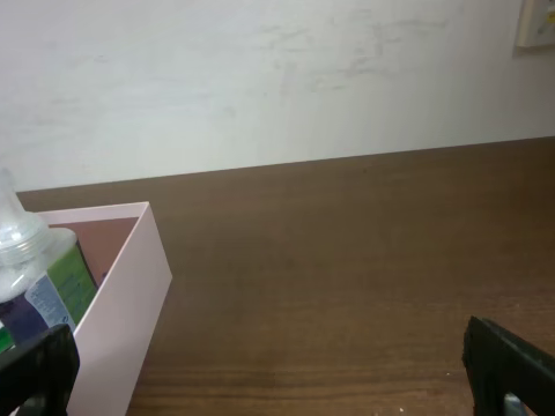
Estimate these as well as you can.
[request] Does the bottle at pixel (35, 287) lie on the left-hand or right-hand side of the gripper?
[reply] left
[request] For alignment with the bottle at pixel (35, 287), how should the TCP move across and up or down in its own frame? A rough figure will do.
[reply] left 0.15m / down 0.09m
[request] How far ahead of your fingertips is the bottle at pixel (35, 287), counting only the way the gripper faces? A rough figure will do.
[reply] 0.14m
